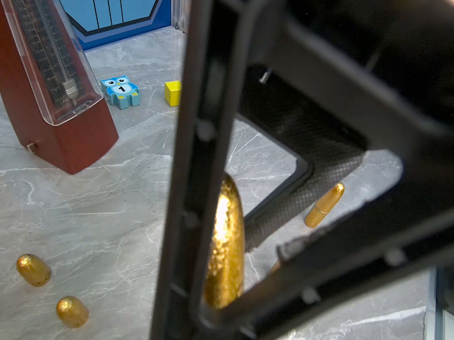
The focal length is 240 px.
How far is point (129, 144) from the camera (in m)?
0.362
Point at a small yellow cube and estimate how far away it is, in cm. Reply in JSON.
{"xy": [172, 86], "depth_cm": 42.4}
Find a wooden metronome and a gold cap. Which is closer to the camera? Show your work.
Wooden metronome: pixel (53, 98), depth ≈ 26.2 cm
Gold cap: pixel (34, 270), depth ≈ 21.1 cm
Comparison: 21.1 < 26.2
Answer: gold cap
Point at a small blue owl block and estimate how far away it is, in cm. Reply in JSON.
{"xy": [120, 89], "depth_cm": 41.3}
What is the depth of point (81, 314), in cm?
20.6
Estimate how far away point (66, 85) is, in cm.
26.8
